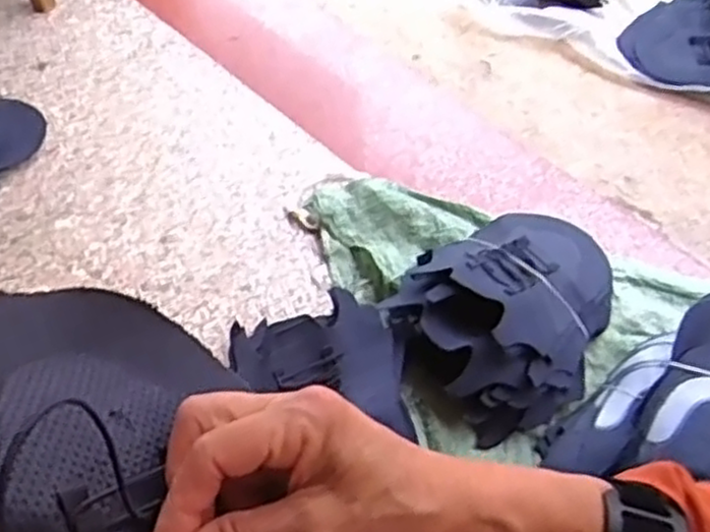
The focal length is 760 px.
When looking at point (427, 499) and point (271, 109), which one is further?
point (271, 109)

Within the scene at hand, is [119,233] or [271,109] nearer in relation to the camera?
[119,233]

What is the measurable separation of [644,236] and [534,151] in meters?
0.22

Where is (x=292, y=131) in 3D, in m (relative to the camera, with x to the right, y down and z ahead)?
(-0.094, -0.205, 1.155)

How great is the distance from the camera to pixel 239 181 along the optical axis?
1103mm

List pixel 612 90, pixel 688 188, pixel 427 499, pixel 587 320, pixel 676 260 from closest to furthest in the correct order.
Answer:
pixel 427 499 < pixel 587 320 < pixel 676 260 < pixel 688 188 < pixel 612 90

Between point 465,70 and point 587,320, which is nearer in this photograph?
point 587,320

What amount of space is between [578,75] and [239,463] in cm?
116.9

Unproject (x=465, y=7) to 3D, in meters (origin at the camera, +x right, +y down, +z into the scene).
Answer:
(0.199, -0.464, 1.339)

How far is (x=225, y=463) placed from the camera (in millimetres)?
301

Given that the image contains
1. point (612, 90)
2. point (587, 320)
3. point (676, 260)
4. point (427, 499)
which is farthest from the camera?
point (612, 90)

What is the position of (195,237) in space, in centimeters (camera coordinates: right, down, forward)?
(-21.7, -4.0, 104.9)

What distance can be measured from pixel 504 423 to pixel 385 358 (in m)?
0.15

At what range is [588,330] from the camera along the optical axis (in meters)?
0.91

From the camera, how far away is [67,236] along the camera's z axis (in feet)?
3.43

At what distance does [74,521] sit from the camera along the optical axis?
289 millimetres

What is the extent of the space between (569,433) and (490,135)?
0.50 m

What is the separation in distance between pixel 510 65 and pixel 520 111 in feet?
0.53

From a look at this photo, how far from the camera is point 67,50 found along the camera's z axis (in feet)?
4.13

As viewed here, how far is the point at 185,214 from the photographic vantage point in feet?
3.54

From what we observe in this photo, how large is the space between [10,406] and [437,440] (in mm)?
631

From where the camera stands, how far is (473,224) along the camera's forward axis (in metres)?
1.03

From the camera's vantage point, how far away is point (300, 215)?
105.7cm
